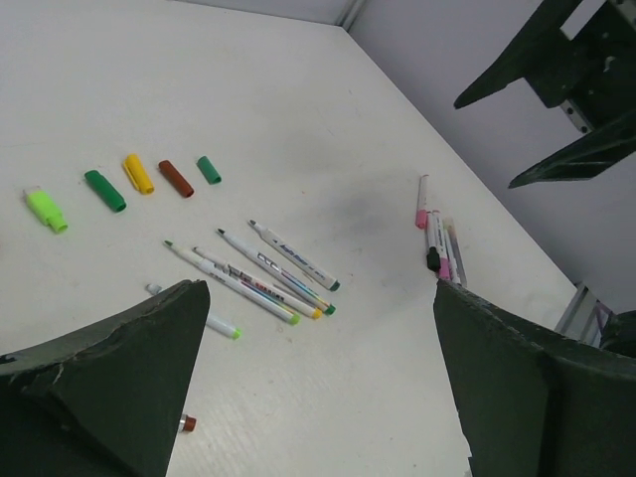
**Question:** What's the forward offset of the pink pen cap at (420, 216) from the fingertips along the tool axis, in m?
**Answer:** That'd be 0.298m.

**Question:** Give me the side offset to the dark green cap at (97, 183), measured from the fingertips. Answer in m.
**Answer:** 0.190m left to line up with the dark green cap at (97, 183).

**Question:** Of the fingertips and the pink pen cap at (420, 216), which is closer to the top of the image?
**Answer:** The pink pen cap at (420, 216) is nearer the top of the image than the fingertips.

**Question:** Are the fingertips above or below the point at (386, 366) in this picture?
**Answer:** The fingertips appear above the point at (386, 366) in the picture.

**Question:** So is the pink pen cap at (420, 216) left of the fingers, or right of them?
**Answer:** That's right.

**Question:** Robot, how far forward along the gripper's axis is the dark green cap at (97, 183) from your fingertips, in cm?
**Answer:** 16.5cm.

